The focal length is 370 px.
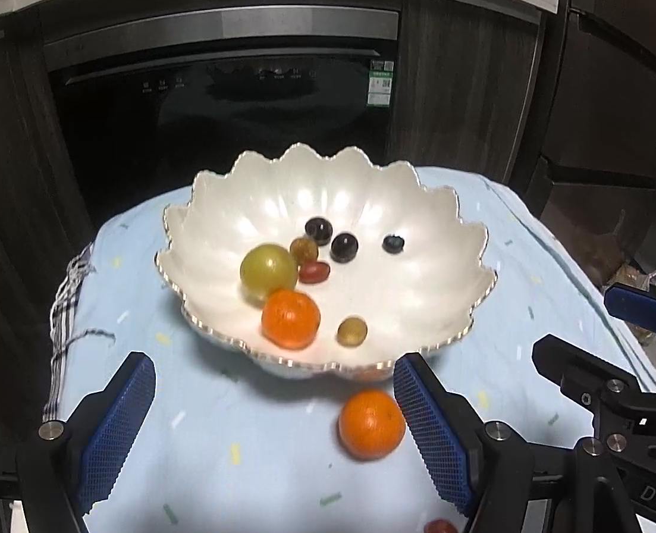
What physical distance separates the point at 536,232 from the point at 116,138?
65.8 centimetres

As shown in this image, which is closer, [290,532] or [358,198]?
[290,532]

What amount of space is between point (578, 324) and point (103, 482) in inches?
15.92

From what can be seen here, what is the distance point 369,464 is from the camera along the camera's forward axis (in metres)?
0.218

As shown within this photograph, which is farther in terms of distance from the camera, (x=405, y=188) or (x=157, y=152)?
(x=157, y=152)

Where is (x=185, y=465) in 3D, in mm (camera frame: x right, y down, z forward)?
(-89, 133, 201)

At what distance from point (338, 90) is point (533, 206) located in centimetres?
49.6

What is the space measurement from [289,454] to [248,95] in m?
0.518

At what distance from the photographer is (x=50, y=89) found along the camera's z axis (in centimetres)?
41.1

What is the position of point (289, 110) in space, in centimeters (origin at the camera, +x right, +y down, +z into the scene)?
(-5.9, -26.0, 56.6)

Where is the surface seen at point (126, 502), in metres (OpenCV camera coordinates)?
(-0.123, 0.155, 0.171)

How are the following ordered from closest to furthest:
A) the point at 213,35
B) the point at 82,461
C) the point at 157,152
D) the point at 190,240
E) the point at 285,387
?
the point at 82,461
the point at 285,387
the point at 190,240
the point at 213,35
the point at 157,152

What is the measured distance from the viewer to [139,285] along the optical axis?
0.310 meters

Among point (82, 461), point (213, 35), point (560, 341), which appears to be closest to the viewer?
point (82, 461)

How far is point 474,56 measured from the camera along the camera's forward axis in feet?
1.812

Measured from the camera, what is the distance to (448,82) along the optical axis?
1.916ft

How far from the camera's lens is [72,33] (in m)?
0.366

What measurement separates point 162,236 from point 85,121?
32.3 cm

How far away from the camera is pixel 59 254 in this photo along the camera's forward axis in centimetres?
53.4

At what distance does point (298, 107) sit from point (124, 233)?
357 mm

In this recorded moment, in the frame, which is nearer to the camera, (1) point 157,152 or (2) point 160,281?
(2) point 160,281

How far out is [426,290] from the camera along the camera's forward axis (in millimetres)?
325

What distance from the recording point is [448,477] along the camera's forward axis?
7.3 cm
